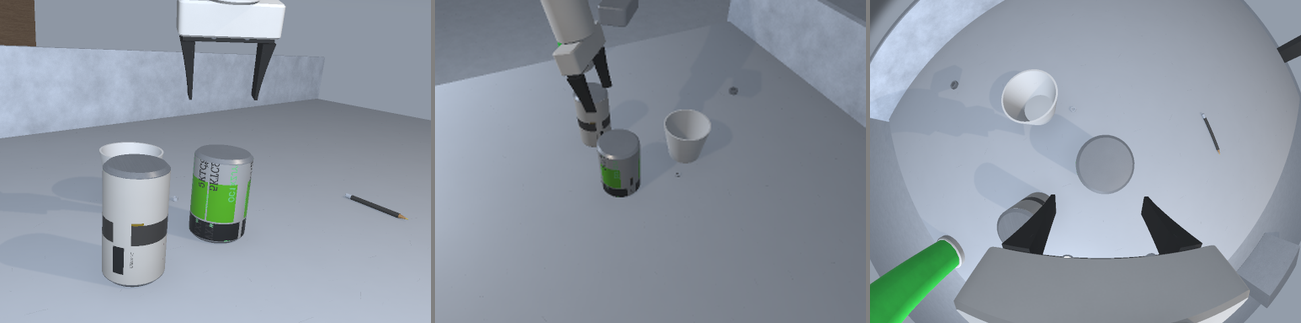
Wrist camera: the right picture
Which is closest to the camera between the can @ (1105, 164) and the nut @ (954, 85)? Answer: the can
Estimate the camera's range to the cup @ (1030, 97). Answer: 301 mm
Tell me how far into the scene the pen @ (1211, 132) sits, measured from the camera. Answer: 316 mm
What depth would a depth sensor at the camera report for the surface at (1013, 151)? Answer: 306 mm
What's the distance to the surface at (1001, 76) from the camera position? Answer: 304 mm
